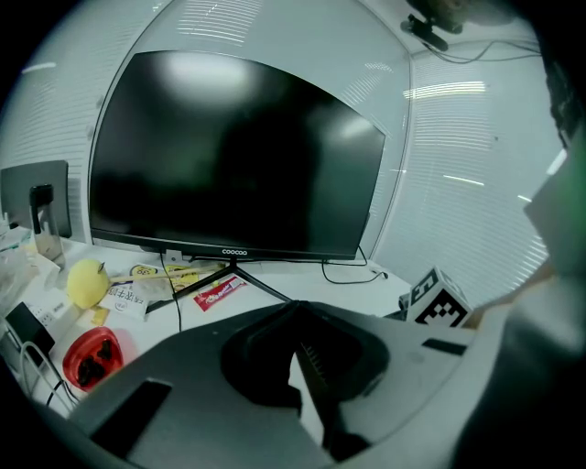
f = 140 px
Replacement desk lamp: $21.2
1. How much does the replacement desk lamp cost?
The replacement desk lamp costs $21.2.
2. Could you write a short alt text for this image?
A wide-angle wrist-camera view of a cluttered white desk with a large screen and a gripper in the foreground.
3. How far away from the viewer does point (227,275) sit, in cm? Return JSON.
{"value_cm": 30.3}
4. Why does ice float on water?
Ice floats because water expands as it freezes, making ice less dense than liquid water.
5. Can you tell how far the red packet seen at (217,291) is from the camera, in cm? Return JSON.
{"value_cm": 25.2}
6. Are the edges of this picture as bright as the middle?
No, the corners fade to black, as often happens with a fisheye lens.
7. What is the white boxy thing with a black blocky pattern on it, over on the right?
A cube with printed markers
